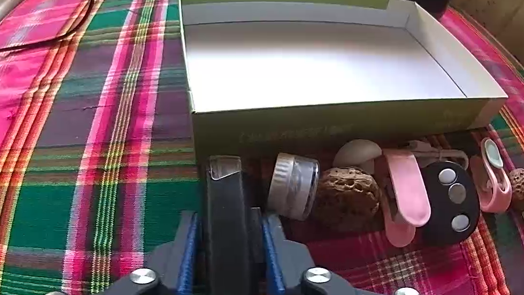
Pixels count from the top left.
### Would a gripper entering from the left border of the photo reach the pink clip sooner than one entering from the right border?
No.

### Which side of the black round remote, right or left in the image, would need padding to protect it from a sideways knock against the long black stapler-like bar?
Left.

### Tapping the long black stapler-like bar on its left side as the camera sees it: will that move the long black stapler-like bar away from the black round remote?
No.

